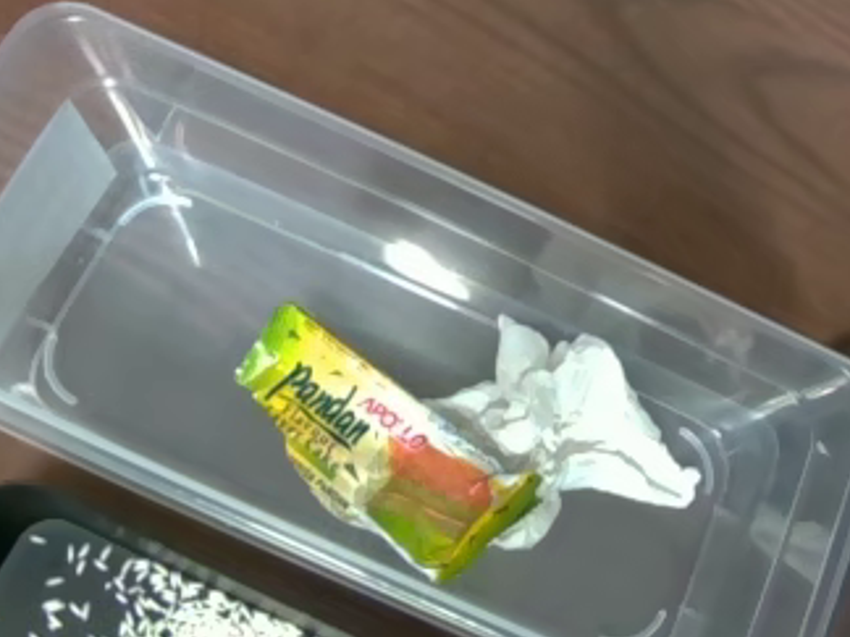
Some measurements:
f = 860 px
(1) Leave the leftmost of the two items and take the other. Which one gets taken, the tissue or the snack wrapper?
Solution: the tissue
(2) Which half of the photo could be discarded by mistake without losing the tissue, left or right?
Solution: left
